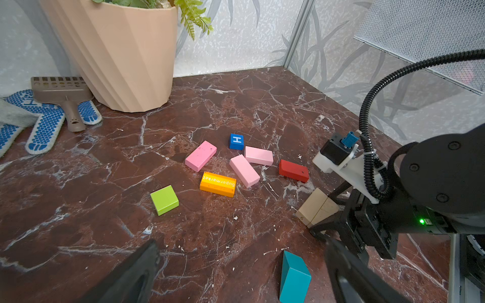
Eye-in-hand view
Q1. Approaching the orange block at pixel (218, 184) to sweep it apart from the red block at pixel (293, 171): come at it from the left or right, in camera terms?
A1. Right

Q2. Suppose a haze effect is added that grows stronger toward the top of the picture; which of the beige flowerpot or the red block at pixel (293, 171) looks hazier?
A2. The beige flowerpot

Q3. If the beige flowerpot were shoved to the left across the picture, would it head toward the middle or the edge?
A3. The edge

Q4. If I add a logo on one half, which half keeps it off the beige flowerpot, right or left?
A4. Right

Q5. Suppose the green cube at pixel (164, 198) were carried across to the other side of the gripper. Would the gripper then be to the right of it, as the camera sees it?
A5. No

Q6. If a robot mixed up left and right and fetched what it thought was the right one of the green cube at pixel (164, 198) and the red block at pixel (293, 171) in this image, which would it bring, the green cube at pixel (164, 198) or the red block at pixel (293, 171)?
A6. The green cube

